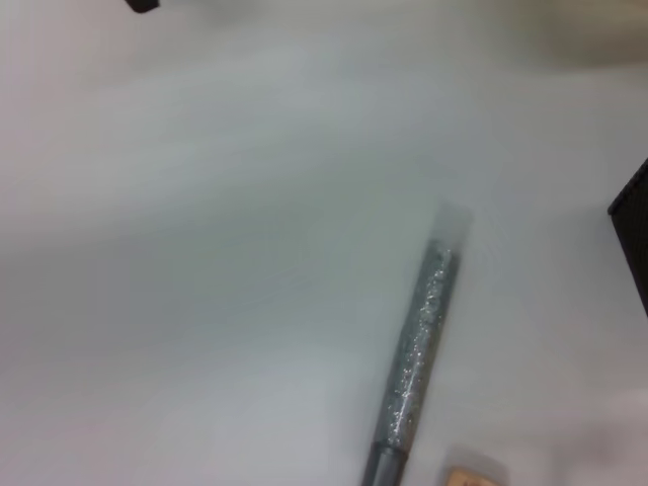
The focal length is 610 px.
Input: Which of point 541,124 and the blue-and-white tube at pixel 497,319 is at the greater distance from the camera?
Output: can't see any blue-and-white tube
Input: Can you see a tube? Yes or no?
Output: yes
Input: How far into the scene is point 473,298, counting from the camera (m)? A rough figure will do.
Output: 0.24 m
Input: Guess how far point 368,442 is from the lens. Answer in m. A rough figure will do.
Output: 0.23 m
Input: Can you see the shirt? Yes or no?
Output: no
